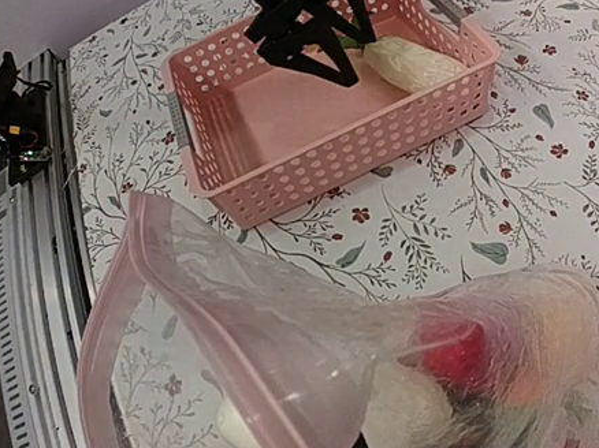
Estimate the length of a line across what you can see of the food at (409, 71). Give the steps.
Physical size ≈ 4.9 cm
Edges: (402, 90), (420, 45)
Apparent size = √((420 - 402)² + (90 - 45)²) = 48 px
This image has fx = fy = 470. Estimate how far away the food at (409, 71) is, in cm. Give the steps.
Depth = focal length × physical size / apparent size = 470 × 4.9 / 48 = 48.0 cm
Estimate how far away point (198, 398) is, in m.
0.354
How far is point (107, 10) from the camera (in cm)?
76.7
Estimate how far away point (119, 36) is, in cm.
70.1
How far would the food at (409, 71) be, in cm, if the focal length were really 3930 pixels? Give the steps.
Depth = focal length × physical size / apparent size = 3930 × 4.9 / 48 = 401.2 cm
